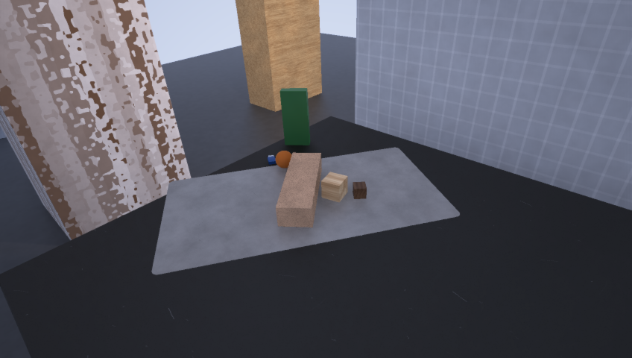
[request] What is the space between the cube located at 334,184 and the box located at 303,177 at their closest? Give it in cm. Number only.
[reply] 0.9
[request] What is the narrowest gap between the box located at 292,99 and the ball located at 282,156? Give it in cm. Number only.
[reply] 9.5
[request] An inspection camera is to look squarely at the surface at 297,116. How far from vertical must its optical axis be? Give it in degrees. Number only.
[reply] 90
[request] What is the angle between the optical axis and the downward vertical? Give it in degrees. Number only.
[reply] 58
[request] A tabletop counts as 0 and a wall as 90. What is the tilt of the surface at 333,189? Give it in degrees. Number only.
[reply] 90
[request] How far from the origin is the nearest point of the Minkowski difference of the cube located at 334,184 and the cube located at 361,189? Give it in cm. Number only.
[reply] 1.1
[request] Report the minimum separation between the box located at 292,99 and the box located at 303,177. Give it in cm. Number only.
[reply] 12.7
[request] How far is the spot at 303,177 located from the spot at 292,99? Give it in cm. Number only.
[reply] 25.5
